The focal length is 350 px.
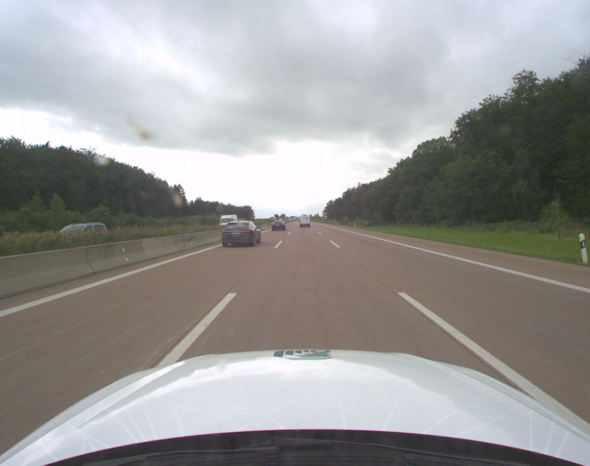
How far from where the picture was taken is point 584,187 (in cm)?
4943

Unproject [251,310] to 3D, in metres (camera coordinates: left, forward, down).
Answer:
(0.74, 5.99, 1.30)

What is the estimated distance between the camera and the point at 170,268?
1136cm

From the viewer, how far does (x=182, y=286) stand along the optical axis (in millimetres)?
8184

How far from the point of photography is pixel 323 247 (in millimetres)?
18970

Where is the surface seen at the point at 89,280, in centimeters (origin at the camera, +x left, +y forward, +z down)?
(537, 926, 121)

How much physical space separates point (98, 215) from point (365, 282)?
7403 cm

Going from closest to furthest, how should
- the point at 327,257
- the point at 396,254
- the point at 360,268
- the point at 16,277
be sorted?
1. the point at 16,277
2. the point at 360,268
3. the point at 327,257
4. the point at 396,254

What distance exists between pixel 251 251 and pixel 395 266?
801cm

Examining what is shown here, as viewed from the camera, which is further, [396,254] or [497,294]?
[396,254]

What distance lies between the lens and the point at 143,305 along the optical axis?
21.1ft

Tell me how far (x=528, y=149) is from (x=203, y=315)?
66.3 m

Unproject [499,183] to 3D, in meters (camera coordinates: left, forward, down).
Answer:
(-33.45, 56.45, -8.11)

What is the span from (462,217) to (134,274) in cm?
6777

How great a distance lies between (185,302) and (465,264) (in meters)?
9.12

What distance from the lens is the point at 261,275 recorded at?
969 cm

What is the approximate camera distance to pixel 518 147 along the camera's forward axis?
6148 cm

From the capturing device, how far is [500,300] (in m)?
6.46

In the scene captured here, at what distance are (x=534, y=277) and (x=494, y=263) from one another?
2.79 m

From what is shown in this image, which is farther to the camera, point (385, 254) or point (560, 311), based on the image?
point (385, 254)

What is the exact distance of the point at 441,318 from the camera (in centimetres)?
534

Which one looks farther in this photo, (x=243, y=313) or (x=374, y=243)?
(x=374, y=243)

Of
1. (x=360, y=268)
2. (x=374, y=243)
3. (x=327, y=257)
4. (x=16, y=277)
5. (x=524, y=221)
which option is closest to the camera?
(x=16, y=277)
